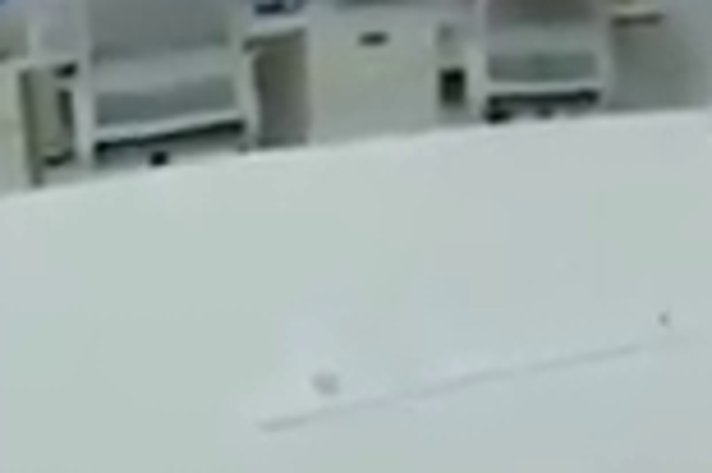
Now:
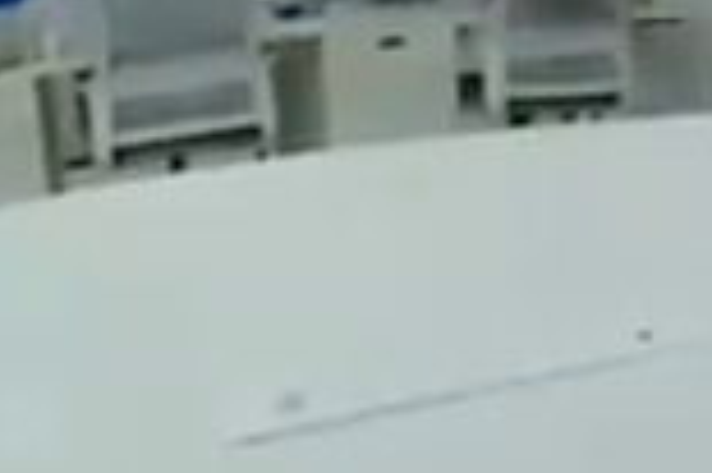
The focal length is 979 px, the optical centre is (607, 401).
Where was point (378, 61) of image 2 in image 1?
[360, 58]
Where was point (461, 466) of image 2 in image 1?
[500, 445]
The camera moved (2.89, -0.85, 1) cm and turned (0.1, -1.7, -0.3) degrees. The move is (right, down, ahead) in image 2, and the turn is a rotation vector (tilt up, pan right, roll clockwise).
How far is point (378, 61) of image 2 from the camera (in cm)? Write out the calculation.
Match in image 1: (360, 58)
Lens distortion: too large to triangulate
Estimated depth ≈ 247.9 cm
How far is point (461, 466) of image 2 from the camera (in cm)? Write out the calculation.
Match in image 1: (500, 445)
Lens distortion: small
Without the rotation = (500, 445) rotated by (-0.1, 1.7, 0.3) degrees = (529, 446)
Disparity in x = 529 − 461 = 68 px
Pixels from centre = 529 − 607 = -78 px
Depth = (focal length × move right − pixels from centre × move ahead) / disparity = (979 × 2.89 − (-78) × 1) / 68 = (2829.31 − (-78)) / 68 = 2907.31 / 68 = 42.8 cm
